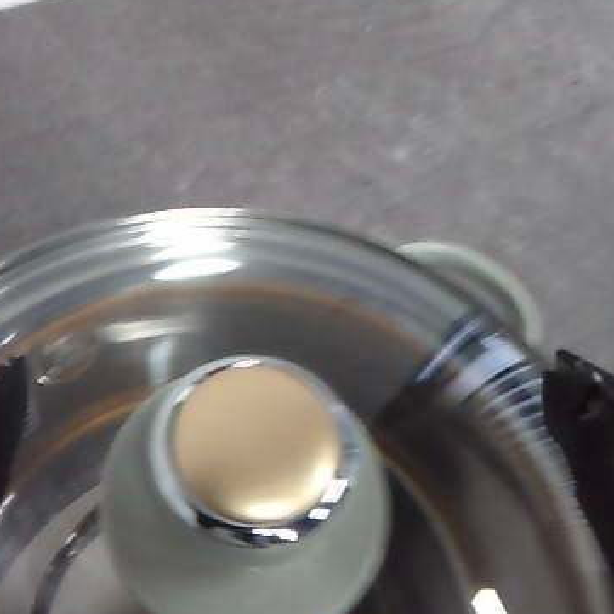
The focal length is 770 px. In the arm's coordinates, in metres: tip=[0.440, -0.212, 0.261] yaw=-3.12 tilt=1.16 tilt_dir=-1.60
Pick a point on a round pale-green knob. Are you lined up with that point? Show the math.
Round pale-green knob: pixel (247, 497)
Spot straight below the gripper: (267, 517)
Error right in the image ≈ -0.004 m
Error up in the image ≈ 0.004 m
Image right, in the arm's axes = (cos(yaw), sin(yaw)) = (cos(-3.12), sin(-3.12)) = (-1.000, -0.022)
Image up, in the arm's axes = (-sin(yaw), cos(yaw)) = (0.022, -1.000)
Move = error right × image right + error up × image up = -0.004 × (-1.000, -0.022) + 0.004 × (0.022, -1.000) = (0.004, -0.004) m
Target = tip + move = (0.440, -0.212) + (0.004, -0.004) = (0.444, -0.216) m
Length of the move = √(0.004² + (-0.004)²) = 0.006 m
Lined up (within 0.02 m)? 0.006 < 0.02, so yes
